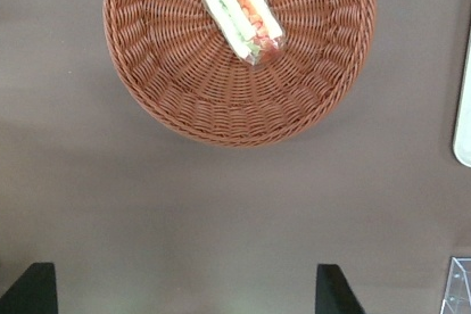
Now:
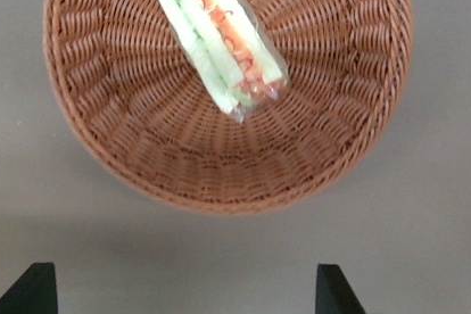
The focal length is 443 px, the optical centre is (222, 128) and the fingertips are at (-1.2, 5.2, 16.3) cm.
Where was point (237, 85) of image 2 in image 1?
[251, 39]
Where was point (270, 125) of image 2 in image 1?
[268, 81]
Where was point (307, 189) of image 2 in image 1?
[295, 128]
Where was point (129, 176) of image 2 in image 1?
[159, 113]
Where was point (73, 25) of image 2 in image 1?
out of view
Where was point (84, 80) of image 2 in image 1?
[130, 37]
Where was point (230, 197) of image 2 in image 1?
[236, 133]
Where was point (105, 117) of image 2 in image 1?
[143, 68]
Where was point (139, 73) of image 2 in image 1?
[170, 35]
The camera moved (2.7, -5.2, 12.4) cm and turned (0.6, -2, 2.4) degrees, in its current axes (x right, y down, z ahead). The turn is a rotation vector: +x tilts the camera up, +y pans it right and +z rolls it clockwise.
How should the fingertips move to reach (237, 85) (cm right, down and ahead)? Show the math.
Same point in image 1: (251, 39)
Lens distortion: small
Without the rotation = (251, 39) rotated by (-0.6, 2, -2.4) degrees = (263, 42)
Shift in y = 42 - 85 = -43 px
Pixels from centre = 42 - 128 = -86 px
Depth = (focal length * move down - pixels from centre * move ahead) / shift = (443 * (-5.2) - (-86) * 12.4) / (-43) = (-2303.6 - (-1066.4)) / (-43) = -1237.2 / (-43) = 28.8 cm
Right of the camera = (x - centre x) * depth / focal length = (237 - 222) * 28.8 / 443 = 1.0 cm
Down from the camera = (y - centre y) * depth / focal length = (85 - 128) * 28.8 / 443 = -2.8 cm
From the fingertips = (right, down, depth) - fingertips = (1.0, -2.8, 28.8) - (-1.2, 5.2, 16.3) = (2.2, -8.0, 12.5) cm
Is that point where the fingertips would close? no
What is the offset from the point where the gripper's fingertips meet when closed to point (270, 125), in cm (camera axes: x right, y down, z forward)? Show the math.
Same point in image 1: (268, 81)
Lens distortion: small
Without the rotation = (268, 81) rotated by (-0.6, 2, -2.4) degrees = (282, 83)
Shift in y = 83 - 125 = -42 px
Pixels from centre = 83 - 128 = -45 px
Depth = (focal length * move down - pixels from centre * move ahead) / shift = (443 * (-5.2) - (-45) * 12.4) / (-42) = (-2303.6 - (-558)) / (-42) = -1745.6 / (-42) = 41.6 cm
Right of the camera = (x - centre x) * depth / focal length = (270 - 222) * 41.6 / 443 = 4.5 cm
Down from the camera = (y - centre y) * depth / focal length = (125 - 128) * 41.6 / 443 = -0.3 cm
From the fingertips = (right, down, depth) - fingertips = (4.5, -0.3, 41.6) - (-1.2, 5.2, 16.3) = (5.7, -5.5, 25.3) cm
Is that point where the fingertips would close? no
